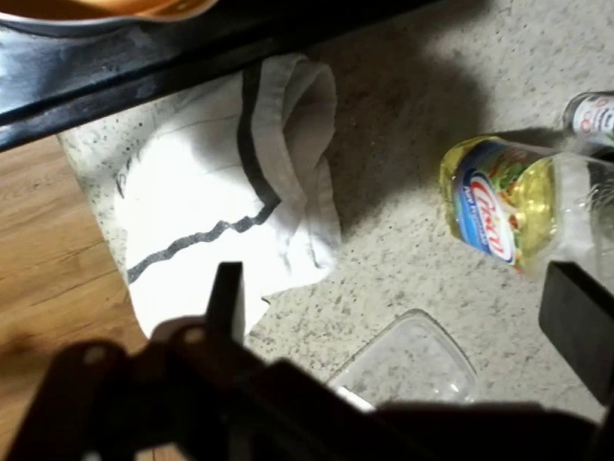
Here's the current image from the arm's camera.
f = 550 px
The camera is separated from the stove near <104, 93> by 373 mm.
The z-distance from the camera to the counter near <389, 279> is 576 mm.
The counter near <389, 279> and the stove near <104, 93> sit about 335 mm from each other.
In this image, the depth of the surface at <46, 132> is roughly 367 mm.
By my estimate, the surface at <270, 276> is 492 mm from the camera.
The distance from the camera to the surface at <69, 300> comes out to 1402 mm.
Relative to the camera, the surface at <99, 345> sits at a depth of 107 mm.
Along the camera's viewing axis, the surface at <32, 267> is 1342 mm out.
